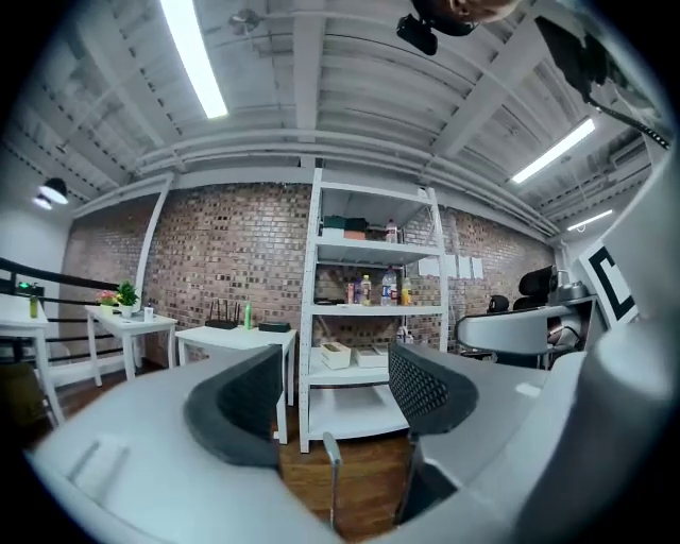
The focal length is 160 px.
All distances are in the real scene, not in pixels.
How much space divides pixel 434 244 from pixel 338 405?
1953 mm

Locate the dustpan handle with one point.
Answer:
[333,452]

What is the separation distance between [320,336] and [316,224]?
102.3 centimetres

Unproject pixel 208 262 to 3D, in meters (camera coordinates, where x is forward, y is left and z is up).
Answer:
(1.402, 1.368, 0.064)

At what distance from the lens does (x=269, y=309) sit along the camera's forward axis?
56.20 inches

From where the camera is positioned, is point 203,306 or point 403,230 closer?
point 203,306

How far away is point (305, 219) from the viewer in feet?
5.382

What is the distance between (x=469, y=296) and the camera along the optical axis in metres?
1.796

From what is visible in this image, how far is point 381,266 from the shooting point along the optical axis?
1.633 meters

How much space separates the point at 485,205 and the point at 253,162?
147.72 inches

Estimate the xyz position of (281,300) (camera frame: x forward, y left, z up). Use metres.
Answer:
(1.461, 0.562, -0.296)

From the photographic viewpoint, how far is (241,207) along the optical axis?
156.1cm

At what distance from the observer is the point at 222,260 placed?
1.431 metres

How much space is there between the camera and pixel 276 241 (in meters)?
1.553

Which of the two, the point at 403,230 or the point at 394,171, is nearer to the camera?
the point at 403,230

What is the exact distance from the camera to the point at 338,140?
1.585 metres

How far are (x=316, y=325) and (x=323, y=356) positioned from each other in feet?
1.525

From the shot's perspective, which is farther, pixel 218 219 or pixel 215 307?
pixel 218 219
